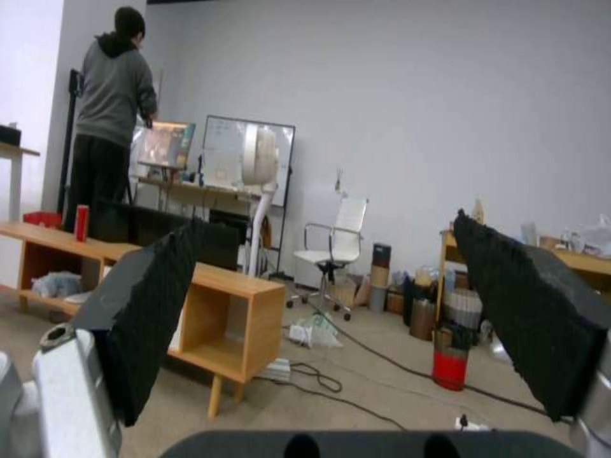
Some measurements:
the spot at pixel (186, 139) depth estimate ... 282.9cm.
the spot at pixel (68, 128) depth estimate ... 320.4cm.
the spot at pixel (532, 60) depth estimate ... 364.6cm.
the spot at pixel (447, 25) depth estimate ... 395.5cm.
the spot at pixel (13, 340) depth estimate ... 139.4cm.
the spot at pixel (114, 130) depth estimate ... 213.5cm.
